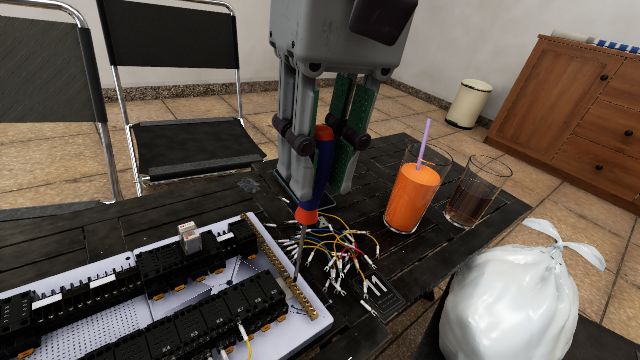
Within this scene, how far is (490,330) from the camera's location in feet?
1.277

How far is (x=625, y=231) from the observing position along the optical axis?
1.558 m

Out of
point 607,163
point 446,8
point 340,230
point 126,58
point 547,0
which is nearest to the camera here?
point 340,230

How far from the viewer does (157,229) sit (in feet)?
1.518

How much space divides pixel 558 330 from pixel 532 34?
258.6 cm

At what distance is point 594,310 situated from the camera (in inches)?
41.85

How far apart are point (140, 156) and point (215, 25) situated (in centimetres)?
57.5

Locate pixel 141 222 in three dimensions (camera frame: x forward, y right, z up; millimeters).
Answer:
(469, -295, -70)

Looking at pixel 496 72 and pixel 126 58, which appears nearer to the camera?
pixel 126 58

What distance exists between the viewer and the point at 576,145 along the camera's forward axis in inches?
72.44

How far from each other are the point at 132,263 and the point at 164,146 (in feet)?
2.181

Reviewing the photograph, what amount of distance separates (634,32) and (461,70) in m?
1.092

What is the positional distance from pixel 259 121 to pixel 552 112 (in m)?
1.965

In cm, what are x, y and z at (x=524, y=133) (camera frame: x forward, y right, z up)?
(205.0, 147.8, 33.6)

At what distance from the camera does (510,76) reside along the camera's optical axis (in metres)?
2.377

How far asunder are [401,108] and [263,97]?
1.282m

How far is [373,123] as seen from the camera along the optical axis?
2.238 m

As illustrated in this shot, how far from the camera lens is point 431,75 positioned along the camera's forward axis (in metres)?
2.894

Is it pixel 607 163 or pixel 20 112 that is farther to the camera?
pixel 607 163

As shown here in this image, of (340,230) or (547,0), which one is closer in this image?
(340,230)

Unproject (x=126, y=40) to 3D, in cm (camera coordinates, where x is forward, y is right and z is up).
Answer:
(95.5, -65.1, 47.0)

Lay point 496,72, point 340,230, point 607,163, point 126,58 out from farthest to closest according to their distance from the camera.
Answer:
point 496,72 → point 607,163 → point 126,58 → point 340,230

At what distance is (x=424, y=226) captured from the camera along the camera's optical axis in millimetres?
585
